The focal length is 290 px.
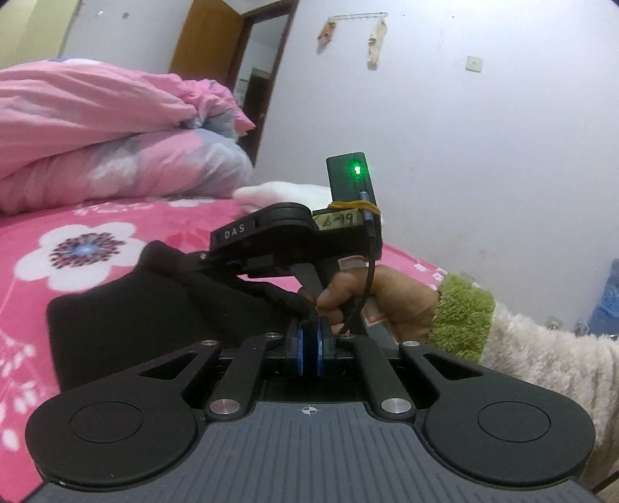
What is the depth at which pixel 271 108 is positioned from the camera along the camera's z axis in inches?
76.97

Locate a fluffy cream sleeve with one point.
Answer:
[549,360]

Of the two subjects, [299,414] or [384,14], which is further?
[384,14]

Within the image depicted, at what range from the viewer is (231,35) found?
208.2 cm

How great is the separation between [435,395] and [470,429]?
1.7 centimetres

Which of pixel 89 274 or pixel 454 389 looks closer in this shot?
pixel 454 389

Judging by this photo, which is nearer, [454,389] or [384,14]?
[454,389]

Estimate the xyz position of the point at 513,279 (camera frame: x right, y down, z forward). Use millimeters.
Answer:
(929, 118, 1090)

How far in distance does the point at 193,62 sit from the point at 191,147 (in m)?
1.88

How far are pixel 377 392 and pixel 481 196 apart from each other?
4.470 ft

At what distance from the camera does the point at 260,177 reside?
82.12 inches

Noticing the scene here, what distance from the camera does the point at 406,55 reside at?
124.6 cm

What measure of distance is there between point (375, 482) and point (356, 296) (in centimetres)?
17.5

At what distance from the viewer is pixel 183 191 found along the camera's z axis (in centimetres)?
74.8

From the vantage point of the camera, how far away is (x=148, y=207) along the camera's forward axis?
60.4 cm

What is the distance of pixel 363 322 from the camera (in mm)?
206

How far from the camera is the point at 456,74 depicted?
1102 millimetres

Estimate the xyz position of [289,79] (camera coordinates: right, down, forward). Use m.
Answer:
(-0.154, -1.249, 1.807)
